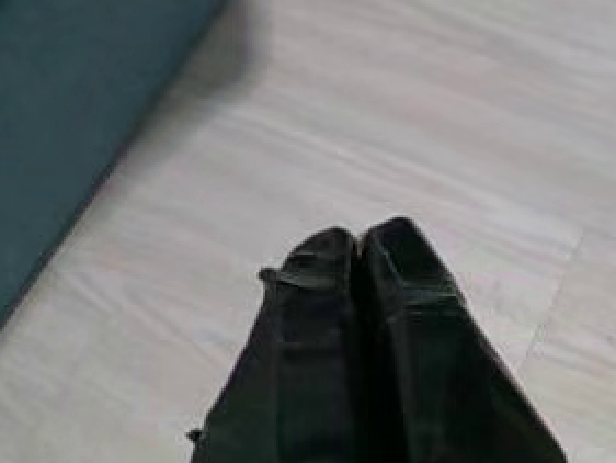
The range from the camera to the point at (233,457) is 0.072 m.
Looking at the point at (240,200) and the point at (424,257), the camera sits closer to the point at (424,257).
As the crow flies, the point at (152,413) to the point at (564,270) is 0.279 m.
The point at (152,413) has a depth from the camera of 0.574 m.
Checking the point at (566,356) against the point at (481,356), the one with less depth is the point at (481,356).
